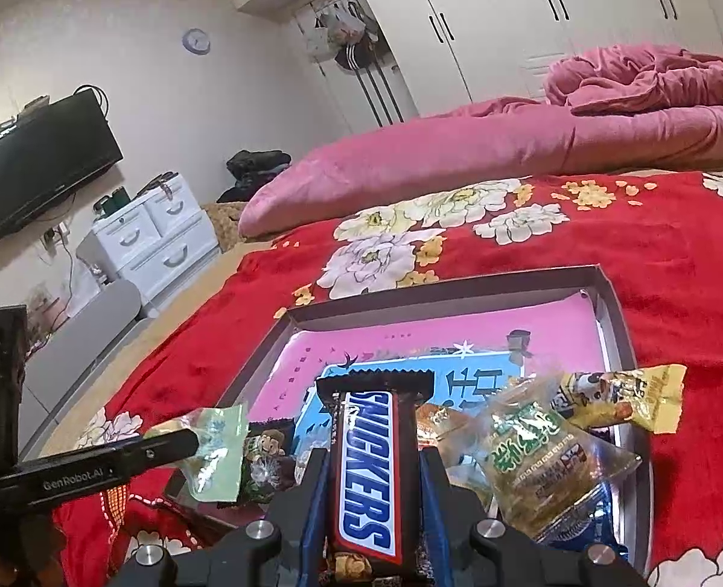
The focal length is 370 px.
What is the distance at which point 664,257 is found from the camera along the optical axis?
0.237 metres

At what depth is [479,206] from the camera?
468 millimetres

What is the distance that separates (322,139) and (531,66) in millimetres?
1883

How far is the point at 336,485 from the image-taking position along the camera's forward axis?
0.094 m

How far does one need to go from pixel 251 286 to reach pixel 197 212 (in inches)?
50.85

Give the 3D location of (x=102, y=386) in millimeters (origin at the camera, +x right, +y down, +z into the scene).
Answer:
(-505, 153, 576)

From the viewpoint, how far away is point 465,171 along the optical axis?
0.584m

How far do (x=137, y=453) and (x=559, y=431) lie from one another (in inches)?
8.30

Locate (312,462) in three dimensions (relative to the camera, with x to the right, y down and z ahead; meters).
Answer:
(-0.015, 0.050, 0.101)

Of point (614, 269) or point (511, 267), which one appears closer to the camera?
point (614, 269)

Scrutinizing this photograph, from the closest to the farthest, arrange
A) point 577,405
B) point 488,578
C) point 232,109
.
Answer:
point 488,578 → point 577,405 → point 232,109

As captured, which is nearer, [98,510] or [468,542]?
[468,542]

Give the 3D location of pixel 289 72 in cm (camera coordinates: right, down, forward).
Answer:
(-63.6, -200.4, 283.9)

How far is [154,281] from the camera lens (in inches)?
55.71

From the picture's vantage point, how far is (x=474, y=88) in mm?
2183

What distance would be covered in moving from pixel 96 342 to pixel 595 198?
1.488m

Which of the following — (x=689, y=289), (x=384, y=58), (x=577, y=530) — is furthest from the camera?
(x=384, y=58)

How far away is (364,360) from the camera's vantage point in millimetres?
306

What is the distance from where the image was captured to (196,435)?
211 millimetres

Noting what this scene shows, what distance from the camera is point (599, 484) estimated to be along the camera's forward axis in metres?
0.110

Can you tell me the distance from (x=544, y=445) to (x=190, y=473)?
0.208m

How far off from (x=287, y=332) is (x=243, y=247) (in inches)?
24.46

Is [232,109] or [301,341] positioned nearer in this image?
[301,341]
